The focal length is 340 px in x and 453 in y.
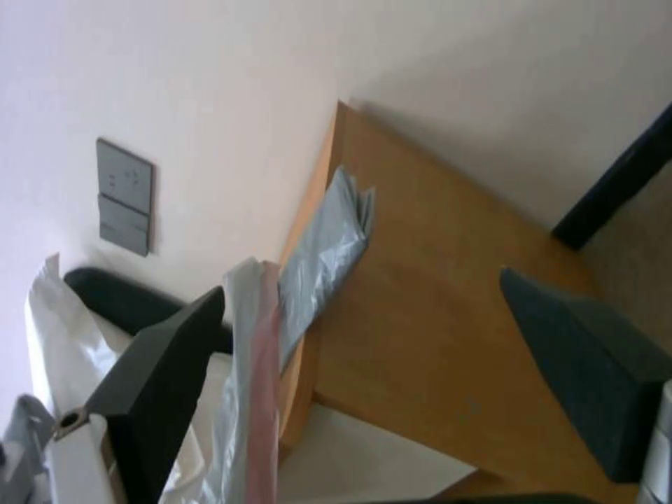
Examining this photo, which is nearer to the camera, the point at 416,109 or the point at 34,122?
the point at 416,109

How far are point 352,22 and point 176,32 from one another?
0.228 metres

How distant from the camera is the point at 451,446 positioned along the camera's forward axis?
0.261 m

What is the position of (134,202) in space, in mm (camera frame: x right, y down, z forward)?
(-354, -67, 590)

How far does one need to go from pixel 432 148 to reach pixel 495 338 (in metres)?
0.229

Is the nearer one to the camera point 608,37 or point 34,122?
point 608,37

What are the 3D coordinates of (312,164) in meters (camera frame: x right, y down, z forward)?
(-0.037, -0.103, 0.519)

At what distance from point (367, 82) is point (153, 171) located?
363 millimetres

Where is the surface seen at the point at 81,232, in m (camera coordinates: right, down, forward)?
(-0.487, -0.030, 0.642)

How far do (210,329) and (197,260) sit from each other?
1.936 ft

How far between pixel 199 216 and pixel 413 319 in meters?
0.435

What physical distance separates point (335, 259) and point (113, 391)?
15.9 cm

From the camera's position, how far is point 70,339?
2.091ft

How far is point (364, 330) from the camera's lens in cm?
27.8

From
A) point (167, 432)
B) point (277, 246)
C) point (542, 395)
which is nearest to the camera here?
point (167, 432)

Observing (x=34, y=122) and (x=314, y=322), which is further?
(x=34, y=122)

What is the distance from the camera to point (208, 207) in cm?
58.6

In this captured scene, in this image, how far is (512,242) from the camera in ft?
1.550

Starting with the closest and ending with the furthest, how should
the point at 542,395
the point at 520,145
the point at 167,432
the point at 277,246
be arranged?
the point at 167,432, the point at 542,395, the point at 520,145, the point at 277,246

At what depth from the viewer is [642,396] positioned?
7.1 centimetres

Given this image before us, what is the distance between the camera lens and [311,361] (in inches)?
9.45

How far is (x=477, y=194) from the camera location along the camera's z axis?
1.621 feet

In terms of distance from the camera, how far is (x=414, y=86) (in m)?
0.445
